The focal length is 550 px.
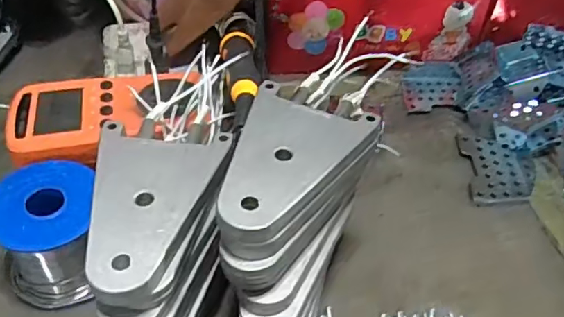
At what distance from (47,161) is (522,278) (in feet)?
1.021

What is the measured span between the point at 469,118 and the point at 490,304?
6.90 inches

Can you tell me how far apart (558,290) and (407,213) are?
109 millimetres

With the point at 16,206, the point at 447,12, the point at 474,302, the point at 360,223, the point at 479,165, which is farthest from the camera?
the point at 447,12

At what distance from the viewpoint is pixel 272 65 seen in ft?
1.610

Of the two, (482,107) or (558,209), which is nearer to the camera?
(558,209)

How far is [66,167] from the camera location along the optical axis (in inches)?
12.91

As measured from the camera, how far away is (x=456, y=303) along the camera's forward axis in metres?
0.342

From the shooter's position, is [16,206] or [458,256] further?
[458,256]

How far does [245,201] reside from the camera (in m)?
0.247

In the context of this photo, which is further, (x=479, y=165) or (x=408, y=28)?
(x=408, y=28)

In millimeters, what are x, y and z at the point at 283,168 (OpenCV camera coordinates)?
(1, 5, 263)

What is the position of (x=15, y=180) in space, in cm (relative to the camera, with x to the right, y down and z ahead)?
(-15.2, 1.2, 31.5)

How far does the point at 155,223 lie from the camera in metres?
0.250

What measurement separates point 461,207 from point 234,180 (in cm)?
21.3

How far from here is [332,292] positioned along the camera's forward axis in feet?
1.142

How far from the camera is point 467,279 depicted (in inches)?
13.99

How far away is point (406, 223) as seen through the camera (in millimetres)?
388

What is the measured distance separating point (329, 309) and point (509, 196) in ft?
0.558

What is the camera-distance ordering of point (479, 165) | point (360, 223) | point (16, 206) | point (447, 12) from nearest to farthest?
point (16, 206) → point (360, 223) → point (479, 165) → point (447, 12)

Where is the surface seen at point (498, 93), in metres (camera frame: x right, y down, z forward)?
(0.186, -0.055, 0.467)

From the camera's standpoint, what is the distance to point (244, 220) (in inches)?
9.40

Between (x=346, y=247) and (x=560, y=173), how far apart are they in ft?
0.627
